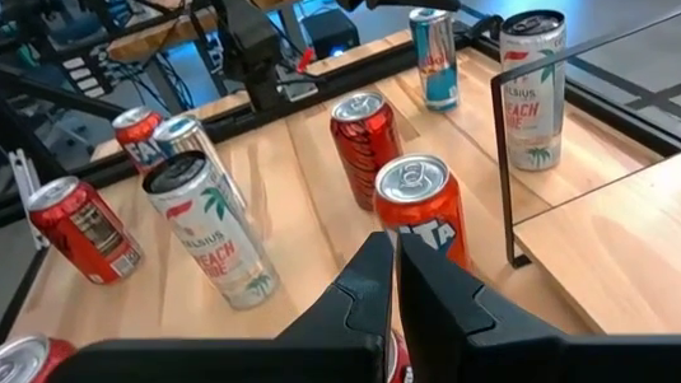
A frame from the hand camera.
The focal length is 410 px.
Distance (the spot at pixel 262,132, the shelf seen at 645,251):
55.6cm
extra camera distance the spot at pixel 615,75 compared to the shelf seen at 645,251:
162.8cm
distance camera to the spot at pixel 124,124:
56.5cm
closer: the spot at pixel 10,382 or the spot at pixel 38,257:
the spot at pixel 10,382
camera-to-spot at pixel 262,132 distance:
69.3cm
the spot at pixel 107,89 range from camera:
191.0cm
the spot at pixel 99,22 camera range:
189.2cm
